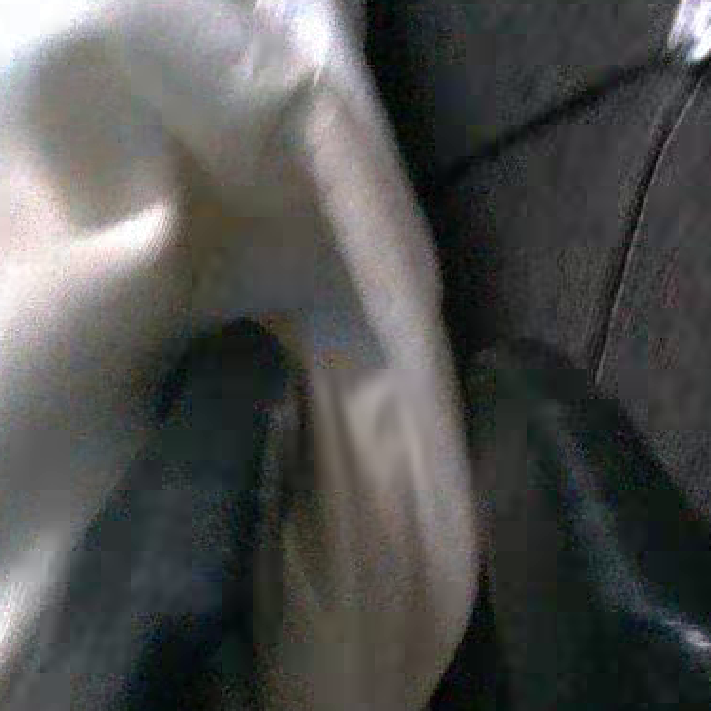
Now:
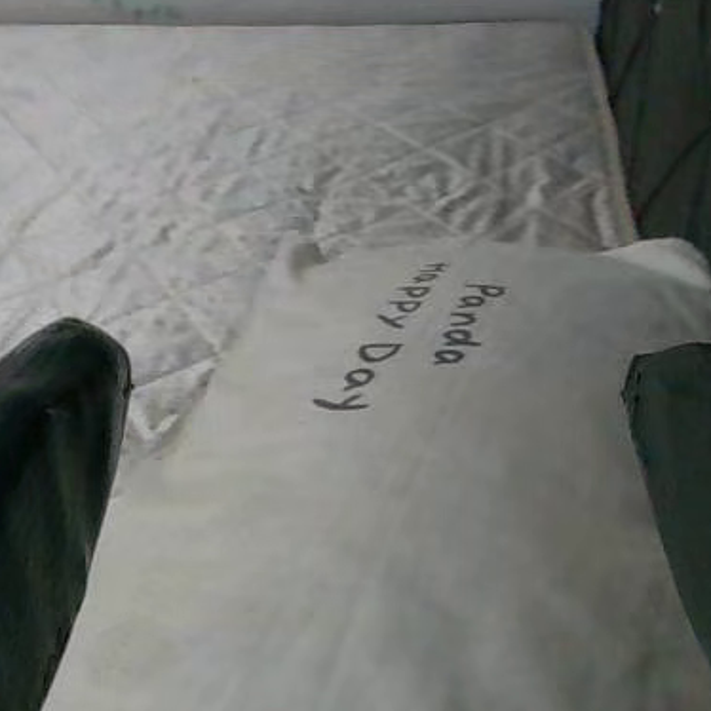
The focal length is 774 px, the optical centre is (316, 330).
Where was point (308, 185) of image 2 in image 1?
out of view
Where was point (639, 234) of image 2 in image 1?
out of view
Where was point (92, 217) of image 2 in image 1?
out of view
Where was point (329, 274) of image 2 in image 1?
out of view
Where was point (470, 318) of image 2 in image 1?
out of view
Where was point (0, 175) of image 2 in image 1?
out of view
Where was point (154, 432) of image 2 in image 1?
out of view
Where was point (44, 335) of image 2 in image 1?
on the gripper
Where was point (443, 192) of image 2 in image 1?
out of view
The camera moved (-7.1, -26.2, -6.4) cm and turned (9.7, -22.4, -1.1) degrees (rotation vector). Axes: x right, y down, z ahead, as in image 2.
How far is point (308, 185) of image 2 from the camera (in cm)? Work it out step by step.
In image 1: out of view, so can't triangulate
Depth ≈ 89.3 cm
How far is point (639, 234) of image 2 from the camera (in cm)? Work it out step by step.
In image 1: out of view, so can't triangulate
Depth ≈ 73.9 cm
